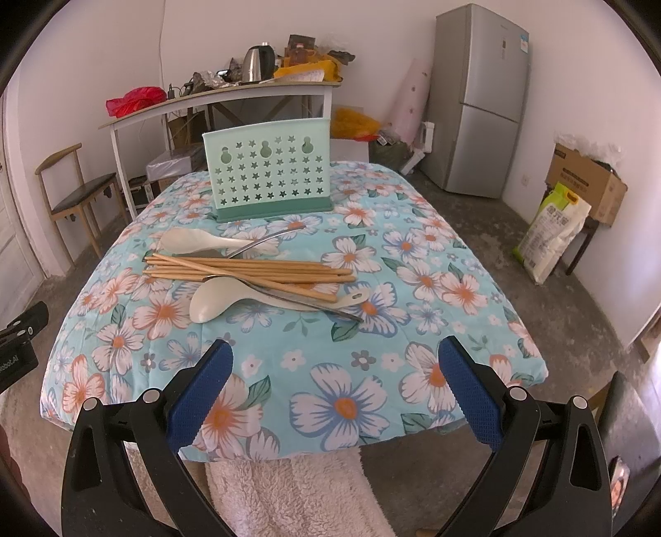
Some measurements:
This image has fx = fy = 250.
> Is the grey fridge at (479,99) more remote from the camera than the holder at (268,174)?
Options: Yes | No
Yes
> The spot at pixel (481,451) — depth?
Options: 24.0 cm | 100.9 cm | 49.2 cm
49.2 cm
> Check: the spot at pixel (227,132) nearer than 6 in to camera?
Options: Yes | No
No
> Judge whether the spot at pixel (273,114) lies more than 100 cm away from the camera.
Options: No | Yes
Yes
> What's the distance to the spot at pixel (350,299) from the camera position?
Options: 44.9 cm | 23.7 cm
23.7 cm
